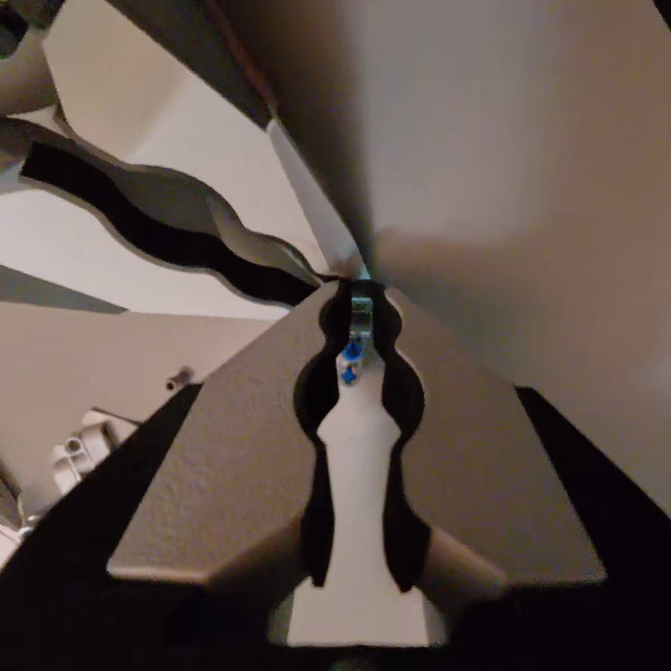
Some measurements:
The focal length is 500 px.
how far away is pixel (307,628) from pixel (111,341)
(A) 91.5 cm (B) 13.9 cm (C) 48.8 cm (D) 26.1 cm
B
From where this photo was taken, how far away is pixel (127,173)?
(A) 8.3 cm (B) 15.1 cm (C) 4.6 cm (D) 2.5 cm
B
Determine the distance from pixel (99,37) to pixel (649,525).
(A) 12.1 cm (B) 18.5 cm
A
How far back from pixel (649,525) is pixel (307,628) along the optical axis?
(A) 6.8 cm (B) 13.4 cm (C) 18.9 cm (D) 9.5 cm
B
